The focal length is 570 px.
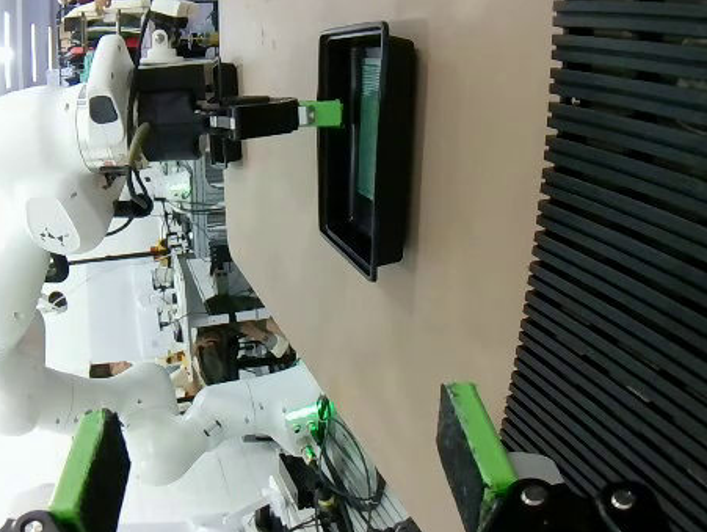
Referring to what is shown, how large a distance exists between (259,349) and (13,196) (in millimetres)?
2938

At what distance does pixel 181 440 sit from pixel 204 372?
217.7 cm

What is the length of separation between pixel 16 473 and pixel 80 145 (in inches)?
146.79

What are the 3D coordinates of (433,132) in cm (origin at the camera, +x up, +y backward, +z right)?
(9.2, -38.6, 5.6)

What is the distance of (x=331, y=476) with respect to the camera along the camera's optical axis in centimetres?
109.7

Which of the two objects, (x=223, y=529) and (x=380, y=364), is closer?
(x=380, y=364)

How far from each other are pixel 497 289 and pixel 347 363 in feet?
0.930

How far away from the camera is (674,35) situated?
185 mm

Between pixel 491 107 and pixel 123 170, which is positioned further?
pixel 123 170

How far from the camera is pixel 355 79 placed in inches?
18.88

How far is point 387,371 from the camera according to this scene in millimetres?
503

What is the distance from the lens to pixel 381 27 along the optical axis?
1.205ft

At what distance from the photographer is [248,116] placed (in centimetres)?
44.9

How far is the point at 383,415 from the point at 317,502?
2.144 ft

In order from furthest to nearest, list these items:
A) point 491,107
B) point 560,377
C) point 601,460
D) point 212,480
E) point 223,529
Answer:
1. point 212,480
2. point 223,529
3. point 491,107
4. point 560,377
5. point 601,460

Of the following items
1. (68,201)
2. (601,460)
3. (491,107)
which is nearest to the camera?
(601,460)

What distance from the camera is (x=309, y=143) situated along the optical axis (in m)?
0.618

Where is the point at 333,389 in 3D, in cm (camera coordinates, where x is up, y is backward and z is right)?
(-14.3, -64.7, -2.2)

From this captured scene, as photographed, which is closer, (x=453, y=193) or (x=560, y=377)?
(x=560, y=377)

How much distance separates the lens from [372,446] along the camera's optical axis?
1.832 ft

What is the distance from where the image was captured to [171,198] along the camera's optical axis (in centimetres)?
255.1

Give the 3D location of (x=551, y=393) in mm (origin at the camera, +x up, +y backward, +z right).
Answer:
(-65, -277, 102)

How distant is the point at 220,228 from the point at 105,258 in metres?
0.609
